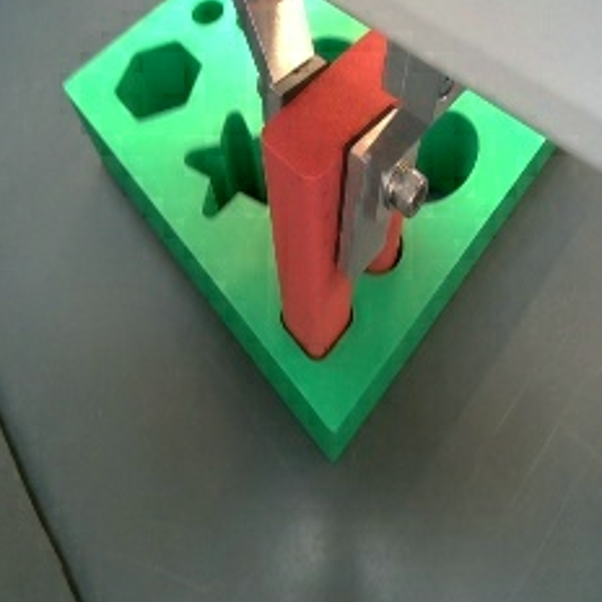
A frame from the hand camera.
farther from camera (the spot at pixel (190, 55) vs the spot at pixel (369, 219)) - The spot at pixel (190, 55).
the spot at pixel (276, 224) range from camera - 14.1 cm.
the spot at pixel (14, 281) depth estimate - 26.0 cm.
